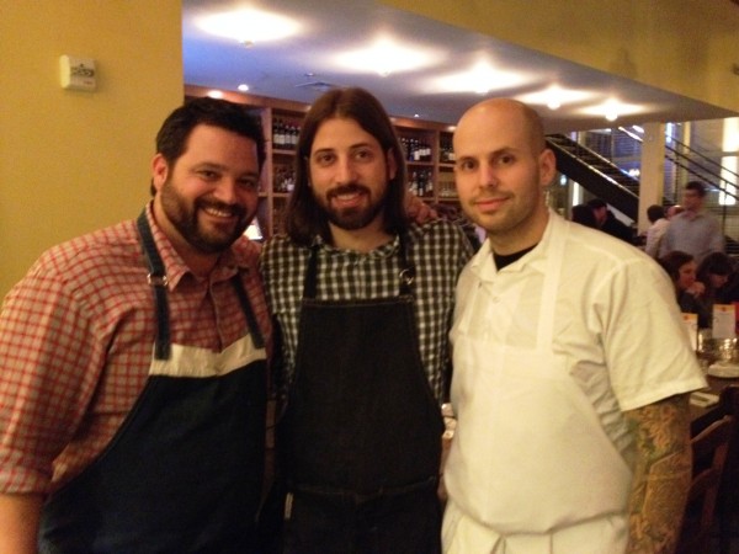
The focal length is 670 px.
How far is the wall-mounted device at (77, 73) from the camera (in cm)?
261.1
